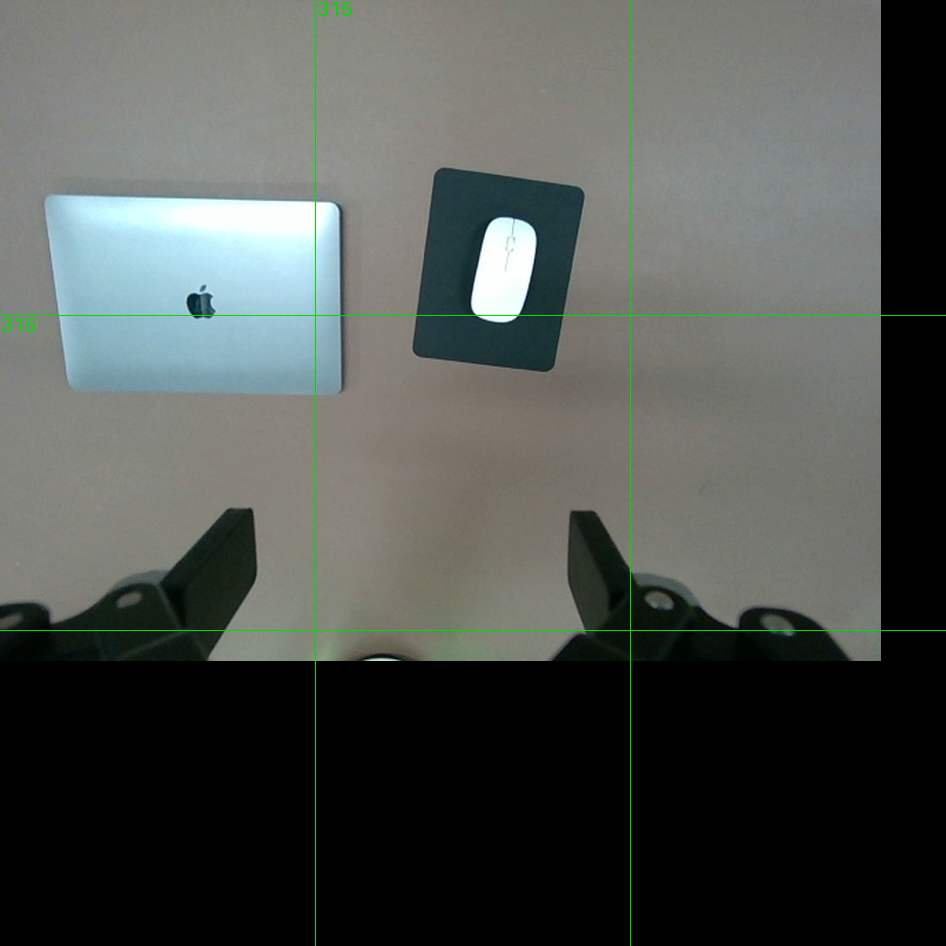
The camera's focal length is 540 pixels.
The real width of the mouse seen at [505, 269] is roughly 2.3 inches.
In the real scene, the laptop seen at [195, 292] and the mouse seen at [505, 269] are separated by 13.3 inches, point to point.
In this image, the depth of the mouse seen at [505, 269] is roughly 22.4 inches.
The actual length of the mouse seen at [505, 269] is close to 4.4 inches.
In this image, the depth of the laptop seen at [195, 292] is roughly 22.7 inches.
